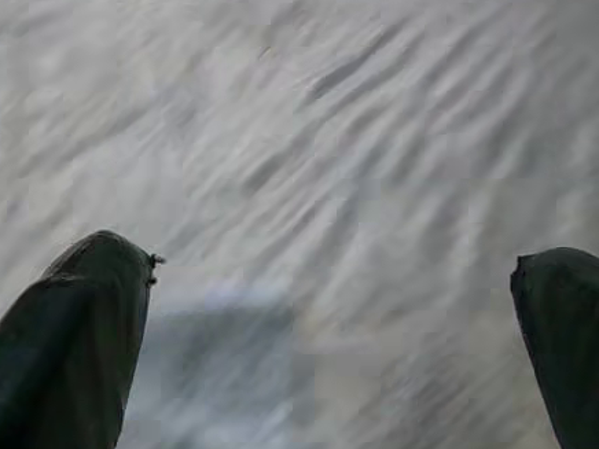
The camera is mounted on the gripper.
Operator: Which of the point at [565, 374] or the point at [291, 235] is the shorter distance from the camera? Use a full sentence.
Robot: From the camera's viewpoint, the closer of the point at [565, 374] and the point at [291, 235] is the point at [565, 374].
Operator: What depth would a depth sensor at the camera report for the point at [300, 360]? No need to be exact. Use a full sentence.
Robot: The camera sees the point at [300, 360] at a depth of 23 cm.
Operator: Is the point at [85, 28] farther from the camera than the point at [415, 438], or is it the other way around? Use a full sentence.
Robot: Of the point at [85, 28] and the point at [415, 438], the one sitting further away is the point at [85, 28].
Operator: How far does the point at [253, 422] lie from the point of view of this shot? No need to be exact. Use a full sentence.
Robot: In camera coordinates, the point at [253, 422] has a depth of 20 cm.
